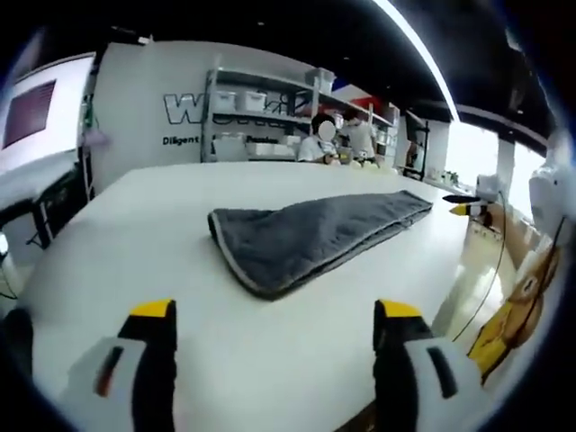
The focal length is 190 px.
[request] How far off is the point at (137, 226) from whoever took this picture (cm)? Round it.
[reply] It's roughly 27 cm from the lens.
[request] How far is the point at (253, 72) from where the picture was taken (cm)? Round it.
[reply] I'd say 187 cm.
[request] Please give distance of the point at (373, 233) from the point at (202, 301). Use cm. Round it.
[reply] Close to 27 cm.
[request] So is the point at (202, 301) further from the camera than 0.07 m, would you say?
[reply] Yep
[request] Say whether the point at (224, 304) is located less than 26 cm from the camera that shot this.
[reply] Yep
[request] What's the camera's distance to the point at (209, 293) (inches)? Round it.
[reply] Maybe 6 in.
